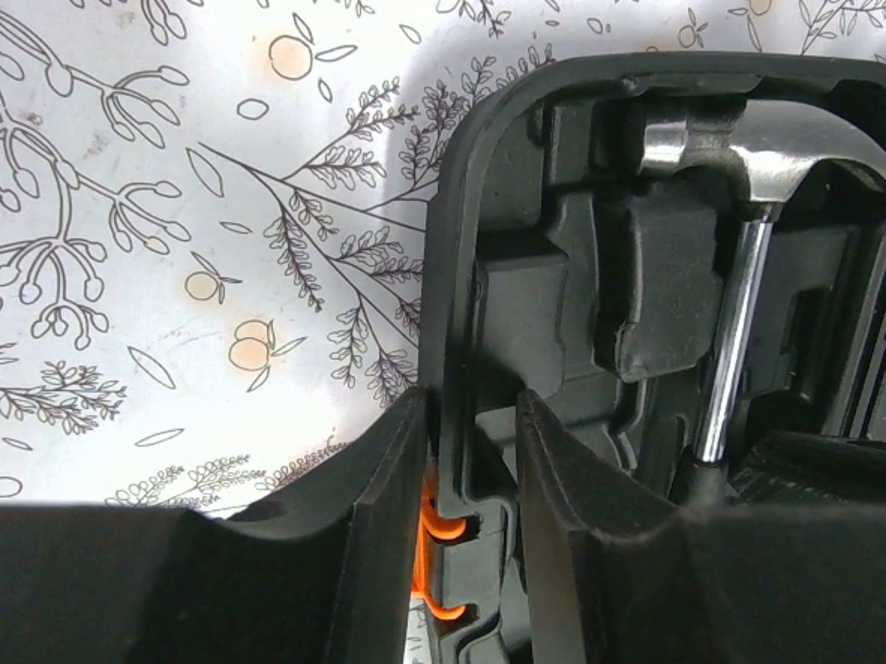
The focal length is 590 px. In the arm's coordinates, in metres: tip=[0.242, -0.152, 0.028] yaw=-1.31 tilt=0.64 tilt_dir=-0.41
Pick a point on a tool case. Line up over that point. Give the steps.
Tool case: at (577, 270)
Spot straight below the gripper: (468, 399)
Offset right in the picture ~ 0.032 m
Offset up in the picture ~ 0.031 m
Picture right, in the arm's axes = (cos(yaw), sin(yaw)) = (cos(-1.31), sin(-1.31)) = (0.258, -0.966)
Picture up, in the arm's axes = (-sin(yaw), cos(yaw)) = (0.966, 0.258)
Move = offset right * picture right + offset up * picture up = 0.032 * (0.258, -0.966) + 0.031 * (0.966, 0.258) = (0.038, -0.023) m
Goal = tip + move = (0.242, -0.152) + (0.038, -0.023) = (0.280, -0.175) m
Length of the move = sqrt(0.038**2 + (-0.023)**2) = 0.044 m
Lined up already (within 0.02 m)? 0.044 >= 0.02, so no
